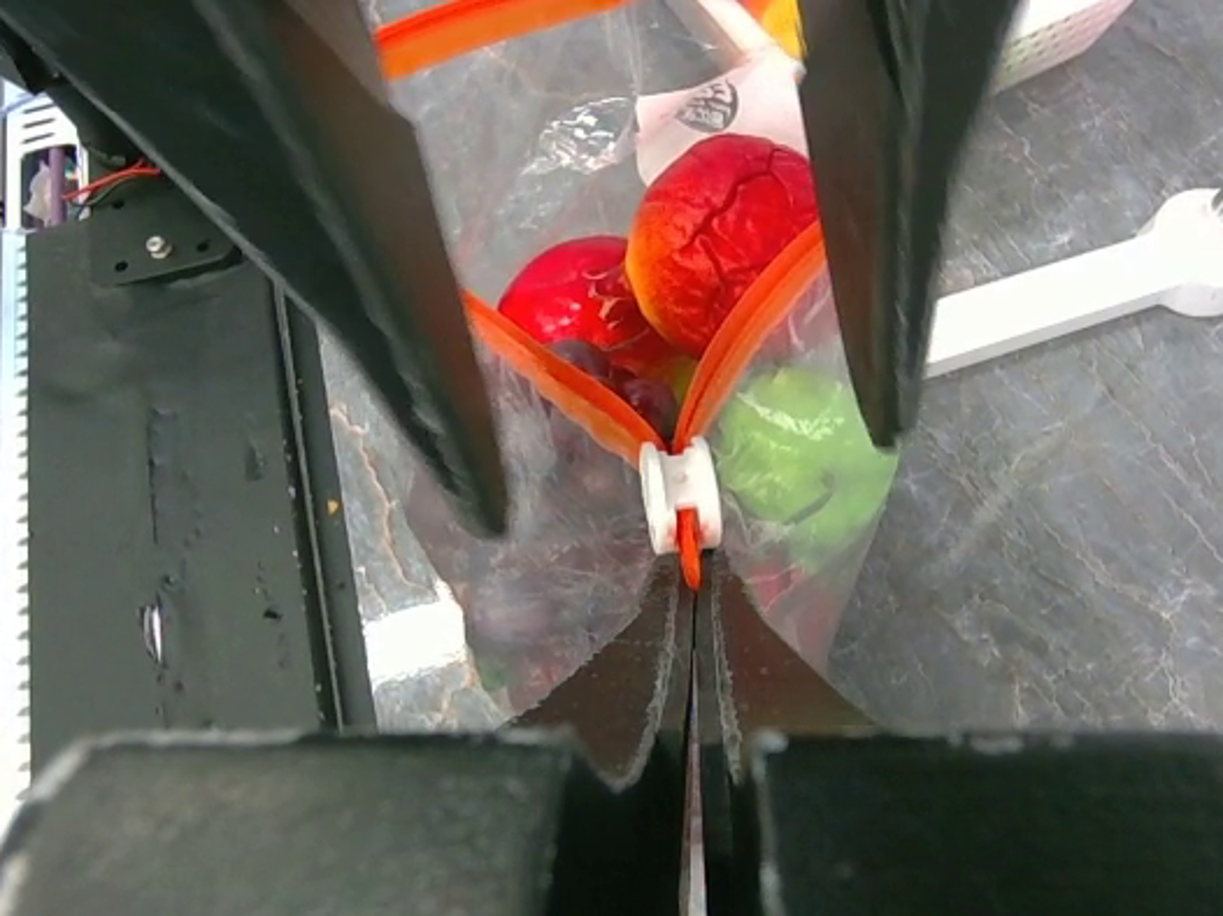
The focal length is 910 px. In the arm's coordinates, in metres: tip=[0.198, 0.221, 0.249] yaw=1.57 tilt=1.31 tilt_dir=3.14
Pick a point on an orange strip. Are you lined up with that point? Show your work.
Orange strip: pixel (524, 5)
Spot straight below the gripper: (697, 575)
Gap right in the image ≈ -0.041 m
Gap up in the image ≈ 0.146 m
Image right, in the arm's axes = (cos(yaw), sin(yaw)) = (cos(1.57), sin(1.57)) = (0.001, 1.000)
Image up, in the arm's axes = (-sin(yaw), cos(yaw)) = (-1.000, 0.001)
Move = gap right × image right + gap up × image up = -0.041 × (0.001, 1.000) + 0.146 × (-1.000, 0.001) = (-0.146, -0.041) m
Target = tip + move = (0.198, 0.221) + (-0.146, -0.041) = (0.052, 0.180) m
Length of the move = √((-0.146)² + (-0.041)²) = 0.152 m
Lined up (within 0.02 m)? 0.152 ≥ 0.02, so no
